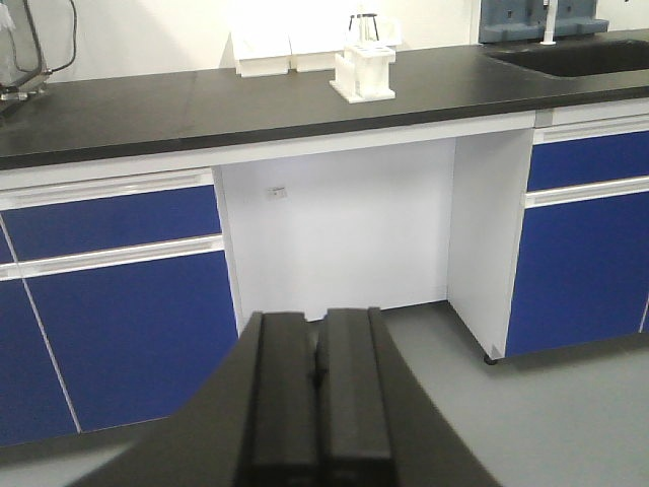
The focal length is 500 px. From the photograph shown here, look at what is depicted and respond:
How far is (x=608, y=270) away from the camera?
122.8 centimetres

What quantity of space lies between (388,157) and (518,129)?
0.39 meters

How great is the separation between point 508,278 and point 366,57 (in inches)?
24.99

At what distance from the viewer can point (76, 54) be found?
4.943ft

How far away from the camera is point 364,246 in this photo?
1.52 m

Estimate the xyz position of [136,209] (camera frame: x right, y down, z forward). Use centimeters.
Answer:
(-34.0, -2.4, 97.1)

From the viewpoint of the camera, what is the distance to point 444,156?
4.704 feet

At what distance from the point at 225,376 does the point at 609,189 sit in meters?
1.25

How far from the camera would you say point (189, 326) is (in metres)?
1.09

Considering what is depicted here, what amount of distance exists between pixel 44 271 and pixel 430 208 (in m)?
1.02

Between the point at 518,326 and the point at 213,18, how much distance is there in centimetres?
122.8

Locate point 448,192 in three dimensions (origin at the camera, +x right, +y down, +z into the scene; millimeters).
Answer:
(402, -88, 1485)

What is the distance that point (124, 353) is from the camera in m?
1.09

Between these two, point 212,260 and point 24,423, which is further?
point 24,423

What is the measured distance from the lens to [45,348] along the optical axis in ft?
3.43

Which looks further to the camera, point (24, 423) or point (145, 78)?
point (145, 78)

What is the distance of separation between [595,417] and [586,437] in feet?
0.23

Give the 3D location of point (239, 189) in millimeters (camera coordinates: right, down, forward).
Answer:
(-201, -90, 1375)

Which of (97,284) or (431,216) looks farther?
(431,216)

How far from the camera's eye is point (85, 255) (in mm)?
988

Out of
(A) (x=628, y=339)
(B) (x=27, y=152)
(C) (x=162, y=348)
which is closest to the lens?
(B) (x=27, y=152)

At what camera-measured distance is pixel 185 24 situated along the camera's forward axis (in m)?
1.52

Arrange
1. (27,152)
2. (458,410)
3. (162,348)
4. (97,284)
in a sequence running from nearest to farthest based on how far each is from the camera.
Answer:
1. (27,152)
2. (97,284)
3. (162,348)
4. (458,410)
